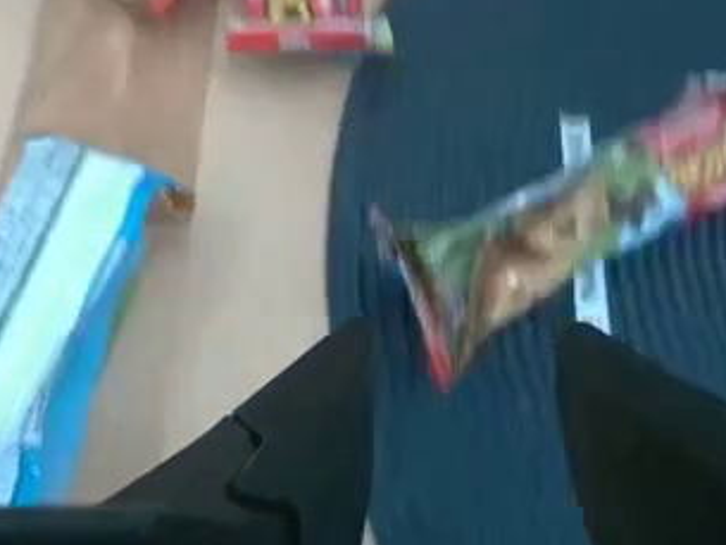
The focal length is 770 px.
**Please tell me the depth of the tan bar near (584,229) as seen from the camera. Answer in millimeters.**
approximately 176mm

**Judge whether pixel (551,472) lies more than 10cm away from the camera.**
yes

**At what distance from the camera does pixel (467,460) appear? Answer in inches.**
approximately 7.1in

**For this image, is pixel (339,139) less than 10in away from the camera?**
yes

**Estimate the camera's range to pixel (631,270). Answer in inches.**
approximately 7.9in

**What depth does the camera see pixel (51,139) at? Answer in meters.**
approximately 0.172m

